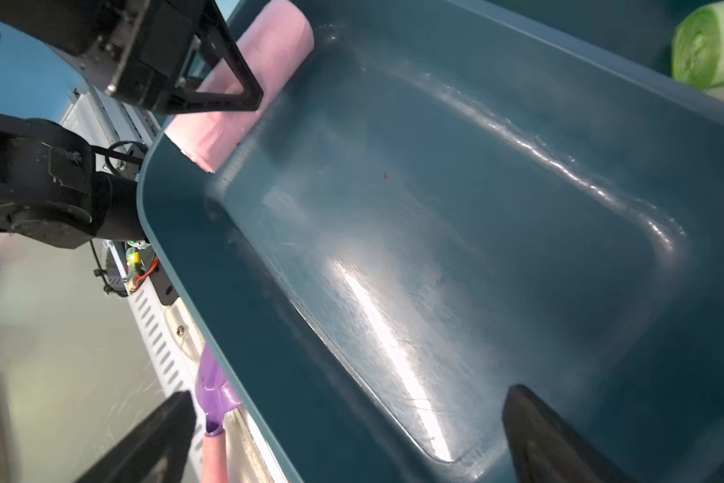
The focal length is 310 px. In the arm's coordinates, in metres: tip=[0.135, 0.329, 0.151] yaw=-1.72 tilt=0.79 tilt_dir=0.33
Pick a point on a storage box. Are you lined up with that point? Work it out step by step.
Storage box: pixel (469, 259)
Spot straight below the gripper: (428, 358)
Error right in the image ~ 0.032 m
Error up in the image ~ 0.062 m
Image right, in the arm's axes = (cos(yaw), sin(yaw)) = (cos(-1.72), sin(-1.72)) = (-0.149, -0.989)
Image up, in the arm's axes = (-sin(yaw), cos(yaw)) = (0.989, -0.149)
Move = error right * image right + error up * image up = 0.032 * (-0.149, -0.989) + 0.062 * (0.989, -0.149) = (0.057, -0.041) m
New position = tip + move = (0.135, 0.329) + (0.057, -0.041) = (0.192, 0.288) m
Distance to move = sqrt(0.057**2 + (-0.041)**2) = 0.070 m
Lined up (within 0.02 m)? 0.070 >= 0.02, so no
